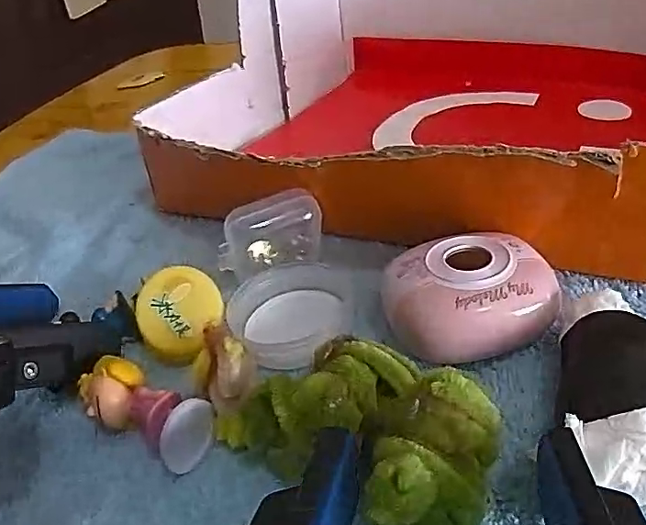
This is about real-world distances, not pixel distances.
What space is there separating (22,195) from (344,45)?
0.238m

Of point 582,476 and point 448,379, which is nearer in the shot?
point 582,476

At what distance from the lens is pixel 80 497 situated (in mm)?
140

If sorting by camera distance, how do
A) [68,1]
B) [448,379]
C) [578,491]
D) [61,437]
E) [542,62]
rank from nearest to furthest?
[578,491] → [448,379] → [61,437] → [542,62] → [68,1]

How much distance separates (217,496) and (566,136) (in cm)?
23.4

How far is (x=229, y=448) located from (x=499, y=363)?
77 mm

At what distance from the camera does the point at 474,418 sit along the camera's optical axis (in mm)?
111

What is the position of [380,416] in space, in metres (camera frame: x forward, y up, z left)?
(0.117, -0.033, -0.012)

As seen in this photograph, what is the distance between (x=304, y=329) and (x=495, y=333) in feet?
0.201

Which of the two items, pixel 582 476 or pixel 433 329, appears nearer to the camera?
pixel 582 476

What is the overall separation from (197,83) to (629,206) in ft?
0.677

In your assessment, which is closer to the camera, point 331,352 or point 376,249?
point 331,352

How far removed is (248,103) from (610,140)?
0.193 meters

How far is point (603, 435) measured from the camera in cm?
10.5

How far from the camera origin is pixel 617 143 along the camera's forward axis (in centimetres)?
25.1

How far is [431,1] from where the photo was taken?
0.337 m

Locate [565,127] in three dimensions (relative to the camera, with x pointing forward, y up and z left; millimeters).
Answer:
(274, 74, -125)

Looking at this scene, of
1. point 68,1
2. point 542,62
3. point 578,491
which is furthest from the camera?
point 68,1

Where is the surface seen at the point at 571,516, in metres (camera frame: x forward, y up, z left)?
(0.077, -0.041, -0.038)

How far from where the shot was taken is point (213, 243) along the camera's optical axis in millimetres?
231

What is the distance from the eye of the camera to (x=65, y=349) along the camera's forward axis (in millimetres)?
160

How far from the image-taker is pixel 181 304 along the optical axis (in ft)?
0.579

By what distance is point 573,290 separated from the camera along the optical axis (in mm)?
168
